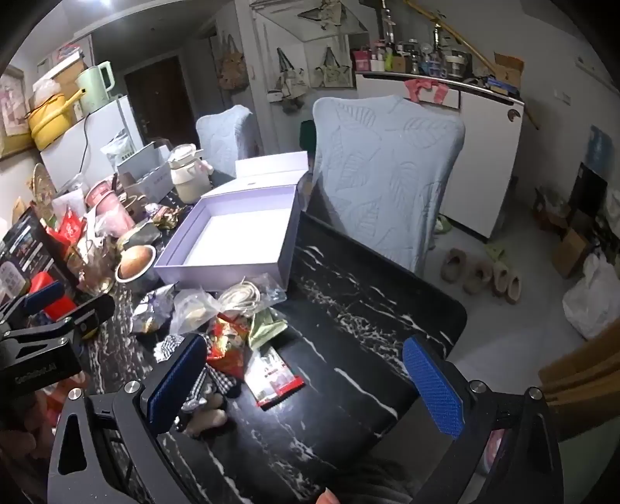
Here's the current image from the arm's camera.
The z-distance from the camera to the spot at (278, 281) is 0.34 metres.
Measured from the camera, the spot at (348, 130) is 0.59 metres away.
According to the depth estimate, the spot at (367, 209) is 0.62 metres from the camera.
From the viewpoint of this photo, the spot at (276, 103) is 1.80 metres away.
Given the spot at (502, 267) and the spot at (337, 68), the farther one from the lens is the spot at (337, 68).
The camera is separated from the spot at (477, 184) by 1.16 metres.
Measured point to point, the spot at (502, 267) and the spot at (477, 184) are 0.54 metres apart.
